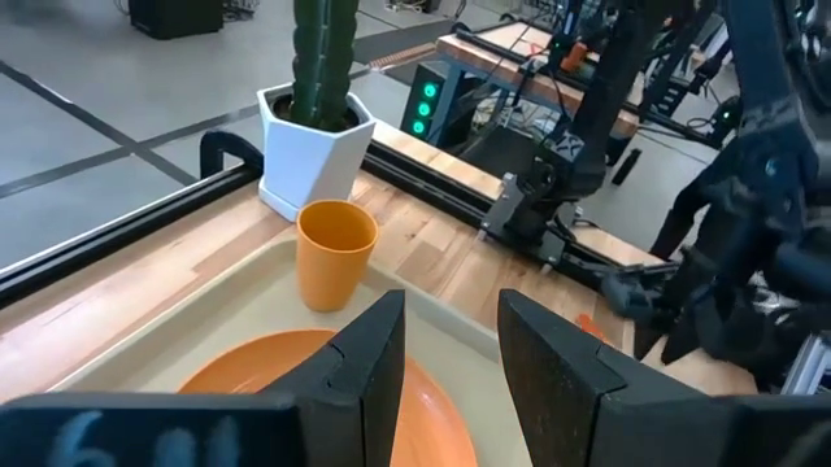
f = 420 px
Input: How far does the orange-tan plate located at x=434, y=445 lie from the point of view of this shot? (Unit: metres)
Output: Maybe 0.364 metres.
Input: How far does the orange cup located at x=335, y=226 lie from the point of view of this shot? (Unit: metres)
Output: Maybe 0.442 metres.
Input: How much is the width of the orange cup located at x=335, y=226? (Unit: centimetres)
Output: Approximately 6.9 centimetres.
